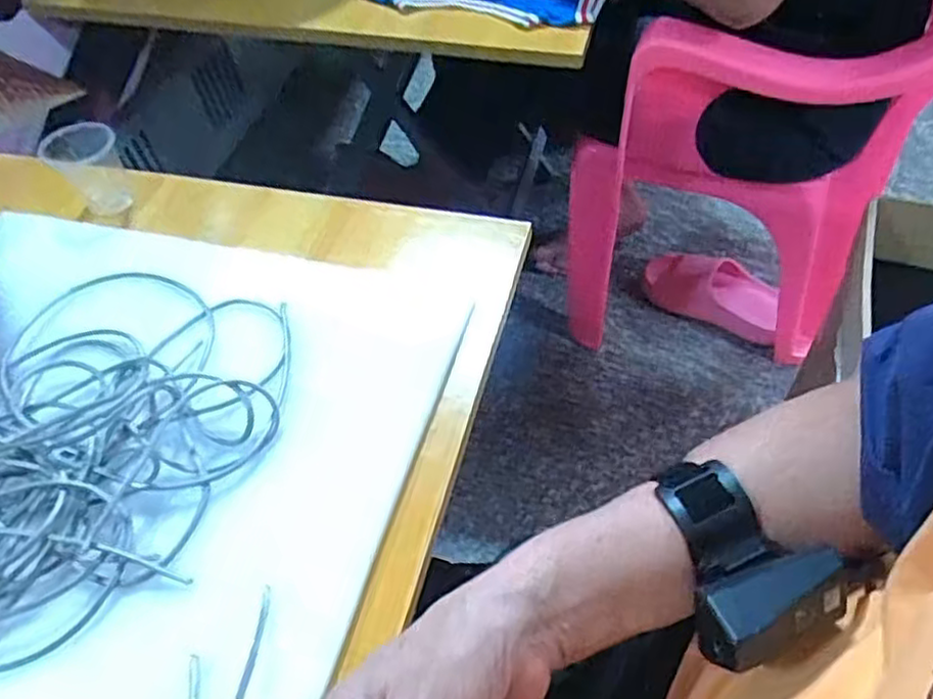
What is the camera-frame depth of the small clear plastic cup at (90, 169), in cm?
56.5
